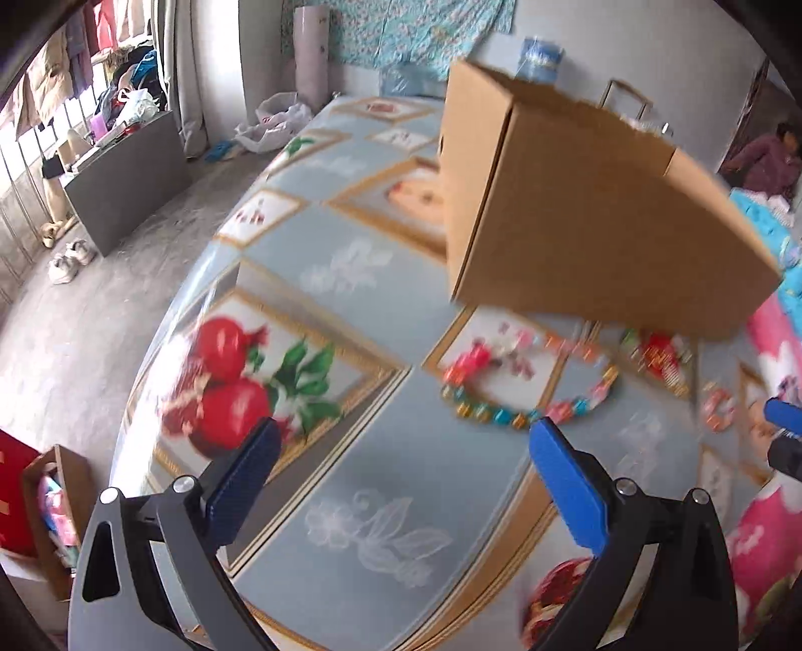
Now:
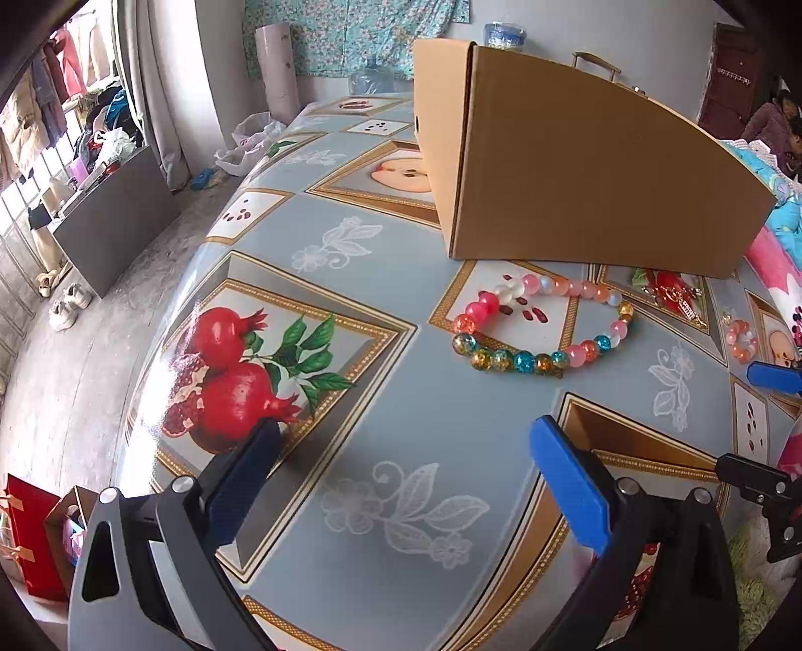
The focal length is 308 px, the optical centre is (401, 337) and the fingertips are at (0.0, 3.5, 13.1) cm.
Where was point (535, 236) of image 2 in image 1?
[537, 290]
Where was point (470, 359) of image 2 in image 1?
[454, 409]
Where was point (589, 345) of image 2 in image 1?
[566, 405]
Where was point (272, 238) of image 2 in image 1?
[283, 251]
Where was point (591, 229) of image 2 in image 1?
[593, 292]
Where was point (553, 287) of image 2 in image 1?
[544, 345]
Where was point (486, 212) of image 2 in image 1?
[495, 265]
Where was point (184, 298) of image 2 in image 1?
[192, 296]
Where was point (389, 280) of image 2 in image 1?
[391, 315]
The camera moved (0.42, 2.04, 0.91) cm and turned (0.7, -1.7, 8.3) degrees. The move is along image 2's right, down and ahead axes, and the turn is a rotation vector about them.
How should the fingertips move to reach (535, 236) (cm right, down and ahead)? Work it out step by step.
In image 1: (537, 290)
Lens distortion: too large to triangulate
Depth ≈ 14.9 cm
Right of the camera ≈ 7.2 cm
Down from the camera ≈ -5.4 cm
Offset = (right, down, depth) − fingertips = (7.2, -5.4, 14.9) − (0.0, 3.5, 13.1) = (7.2, -8.9, 1.8) cm
Between the fingers? no
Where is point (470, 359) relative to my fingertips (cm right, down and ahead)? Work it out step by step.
In image 1: (454, 409)
Lens distortion: small
Without the rotation = (454, 409) rotated by (-0.7, 1.7, -8.3) degrees = (474, 404)
Parallax in y = 404 − 359 = 45 px
Pixels from centre = 404 − 337 = 67 px
Depth = (focal length × move down − pixels from centre × move ahead) / parallax = (308 × 2.04 − 67 × 0.91) / 45 = (628.32 − 60.97) / 45 = 567.35 / 45 = 12.6 cm
Right of the camera = (x − centre x) × depth / focal length = (470 − 401) × 12.6 / 308 = 2.8 cm
Down from the camera = (y − centre y) × depth / focal length = (359 − 337) × 12.6 / 308 = 0.9 cm
Offset = (right, down, depth) − fingertips = (2.8, 0.9, 12.6) − (0.0, 3.5, 13.1) = (2.8, -2.6, -0.5) cm
Between the fingers? no
